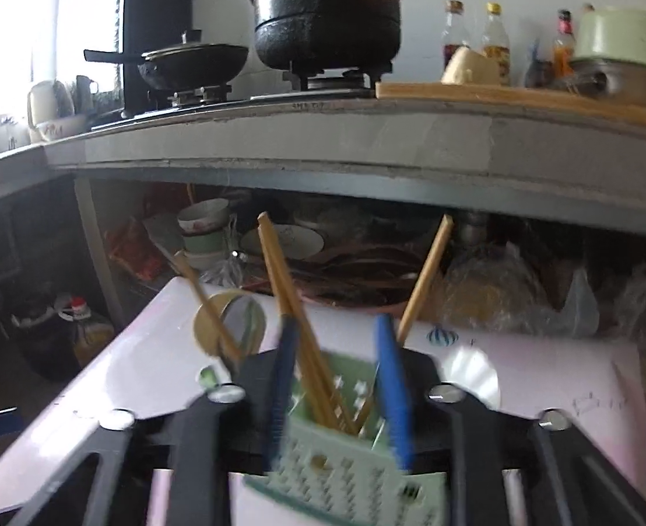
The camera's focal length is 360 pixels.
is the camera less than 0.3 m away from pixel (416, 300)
Yes
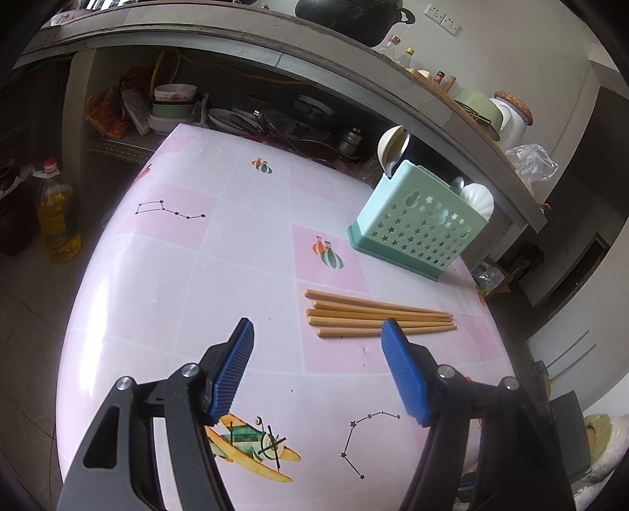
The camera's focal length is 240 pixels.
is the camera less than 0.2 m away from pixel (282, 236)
No
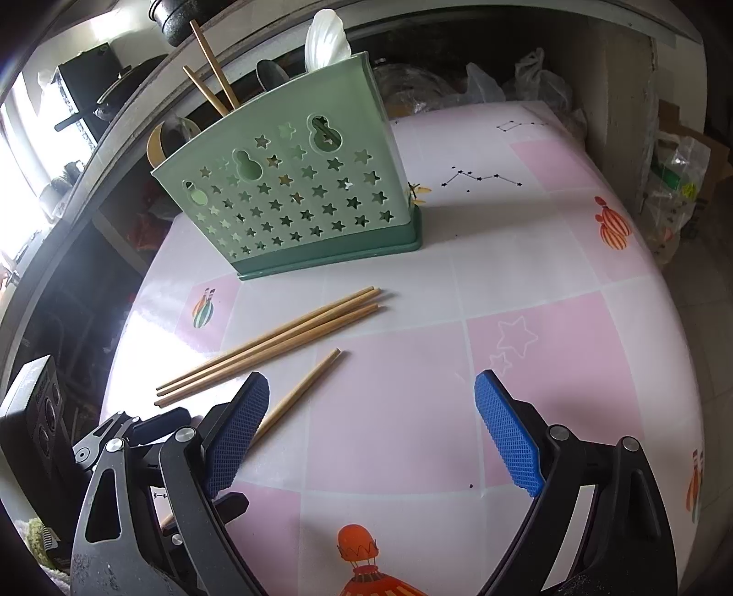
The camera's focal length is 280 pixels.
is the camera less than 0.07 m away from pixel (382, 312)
No
